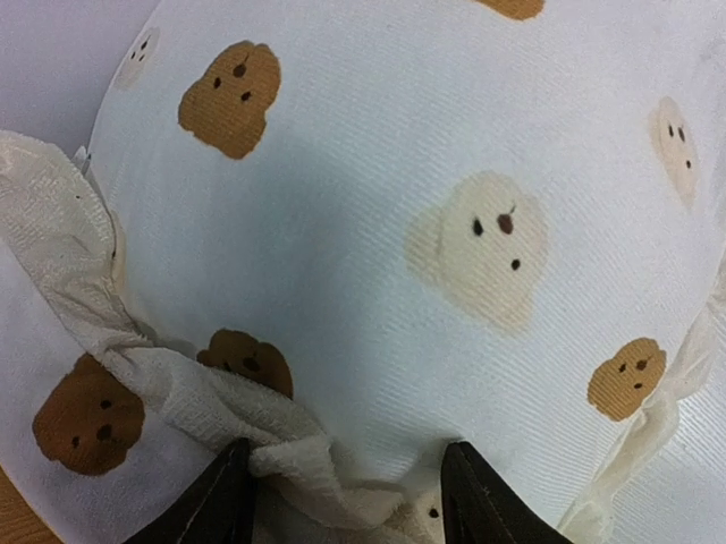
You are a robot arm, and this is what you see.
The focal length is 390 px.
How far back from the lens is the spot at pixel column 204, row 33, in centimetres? 10.9
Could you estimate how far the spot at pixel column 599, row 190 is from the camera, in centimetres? 8.6
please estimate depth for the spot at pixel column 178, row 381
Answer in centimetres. 9.4
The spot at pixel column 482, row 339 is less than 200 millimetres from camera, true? yes
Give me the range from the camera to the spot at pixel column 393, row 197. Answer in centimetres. 8.4
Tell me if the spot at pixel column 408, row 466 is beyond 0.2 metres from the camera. no
